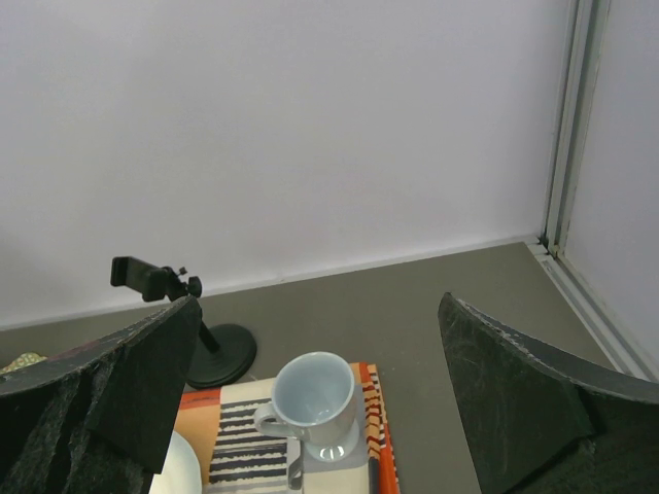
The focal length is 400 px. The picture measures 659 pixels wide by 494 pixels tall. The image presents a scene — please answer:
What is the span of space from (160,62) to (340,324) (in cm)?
44.1

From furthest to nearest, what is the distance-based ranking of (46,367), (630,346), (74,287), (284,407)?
(74,287), (630,346), (284,407), (46,367)

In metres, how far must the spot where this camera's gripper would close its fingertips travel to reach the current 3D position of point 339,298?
0.502

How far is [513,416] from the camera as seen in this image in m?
0.092

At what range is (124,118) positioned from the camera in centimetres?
57.4

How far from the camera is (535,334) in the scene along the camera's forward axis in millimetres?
517

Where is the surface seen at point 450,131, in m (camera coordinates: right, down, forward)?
(0.179, -0.176, 0.595)

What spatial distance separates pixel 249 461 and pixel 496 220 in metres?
0.526

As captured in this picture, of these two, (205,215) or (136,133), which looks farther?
(205,215)

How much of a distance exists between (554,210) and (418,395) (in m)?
0.393

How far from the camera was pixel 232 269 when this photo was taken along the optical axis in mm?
726

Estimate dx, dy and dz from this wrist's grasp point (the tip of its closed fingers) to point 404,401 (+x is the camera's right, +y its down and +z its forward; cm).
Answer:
(9.3, 16.1, 33.1)

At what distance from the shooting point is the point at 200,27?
512 millimetres

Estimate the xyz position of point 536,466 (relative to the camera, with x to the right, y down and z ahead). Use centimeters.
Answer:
(4.3, 4.5, 8.2)

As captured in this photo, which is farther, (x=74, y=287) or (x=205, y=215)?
(x=74, y=287)

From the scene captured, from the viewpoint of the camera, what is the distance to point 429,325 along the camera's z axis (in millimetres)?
565

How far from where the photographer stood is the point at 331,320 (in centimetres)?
61.3

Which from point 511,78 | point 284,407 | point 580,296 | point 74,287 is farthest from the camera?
point 74,287

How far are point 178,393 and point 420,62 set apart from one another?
1.767 feet

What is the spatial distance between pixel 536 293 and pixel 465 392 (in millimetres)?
517

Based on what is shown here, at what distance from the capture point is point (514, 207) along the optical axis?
0.668 m

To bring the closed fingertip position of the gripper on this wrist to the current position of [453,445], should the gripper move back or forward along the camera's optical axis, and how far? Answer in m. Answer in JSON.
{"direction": "forward", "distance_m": 0.278}

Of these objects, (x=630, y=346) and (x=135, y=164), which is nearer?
(x=630, y=346)

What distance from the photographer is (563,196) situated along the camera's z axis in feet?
2.077

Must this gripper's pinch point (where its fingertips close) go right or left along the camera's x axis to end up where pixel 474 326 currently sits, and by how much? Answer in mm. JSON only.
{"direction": "right", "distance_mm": 46}

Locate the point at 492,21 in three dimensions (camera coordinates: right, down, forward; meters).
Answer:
(0.211, -0.297, 0.517)

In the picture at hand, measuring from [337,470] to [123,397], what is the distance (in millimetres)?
392
